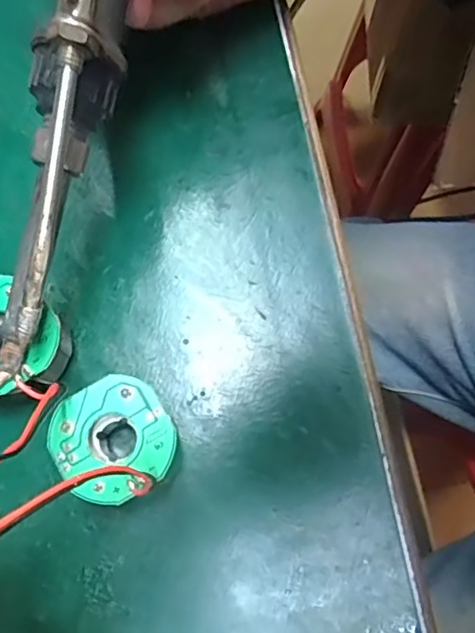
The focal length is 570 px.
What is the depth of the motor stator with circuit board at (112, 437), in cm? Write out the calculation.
Edges: (58, 473), (164, 408)
True size ≈ 3.3 cm
Size in the image = √((164 − 58)² + (473 − 408)²) = 124 px
Depth = focal length × true size / size in the image = 570 × 3.3 / 124 = 15.2 cm
